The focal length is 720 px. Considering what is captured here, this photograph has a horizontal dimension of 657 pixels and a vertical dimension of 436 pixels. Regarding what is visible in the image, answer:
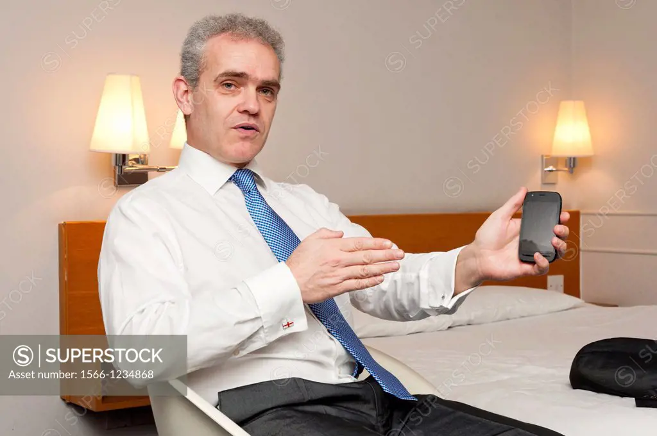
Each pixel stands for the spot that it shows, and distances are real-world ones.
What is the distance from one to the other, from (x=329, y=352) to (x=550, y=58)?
10.5ft

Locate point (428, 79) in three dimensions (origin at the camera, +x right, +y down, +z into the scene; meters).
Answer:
(0.50, -0.69, 3.57)

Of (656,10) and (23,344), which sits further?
(656,10)

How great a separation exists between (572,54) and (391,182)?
1.59m

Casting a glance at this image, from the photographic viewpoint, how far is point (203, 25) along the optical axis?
156 cm

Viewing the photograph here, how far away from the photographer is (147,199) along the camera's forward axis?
4.59 feet

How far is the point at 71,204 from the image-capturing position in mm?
2574

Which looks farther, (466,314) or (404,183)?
(404,183)

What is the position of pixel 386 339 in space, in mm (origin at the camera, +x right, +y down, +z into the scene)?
(215, 451, 2662)

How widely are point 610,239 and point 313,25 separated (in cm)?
211

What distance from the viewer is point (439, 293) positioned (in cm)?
148

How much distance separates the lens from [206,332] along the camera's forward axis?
1.17 metres

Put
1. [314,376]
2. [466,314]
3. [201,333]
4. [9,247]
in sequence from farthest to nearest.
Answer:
1. [466,314]
2. [9,247]
3. [314,376]
4. [201,333]

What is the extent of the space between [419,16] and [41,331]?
2235 mm

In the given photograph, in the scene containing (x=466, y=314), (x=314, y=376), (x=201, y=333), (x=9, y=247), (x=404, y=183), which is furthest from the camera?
(x=404, y=183)

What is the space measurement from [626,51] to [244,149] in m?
3.10

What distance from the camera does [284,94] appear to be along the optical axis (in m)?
3.08

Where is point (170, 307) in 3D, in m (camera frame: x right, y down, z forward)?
(-0.26, 0.15, 1.19)

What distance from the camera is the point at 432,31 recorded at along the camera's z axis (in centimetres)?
358

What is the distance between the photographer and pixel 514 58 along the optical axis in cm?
393

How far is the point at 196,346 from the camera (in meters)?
1.17

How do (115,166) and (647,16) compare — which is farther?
(647,16)

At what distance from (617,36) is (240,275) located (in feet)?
10.9
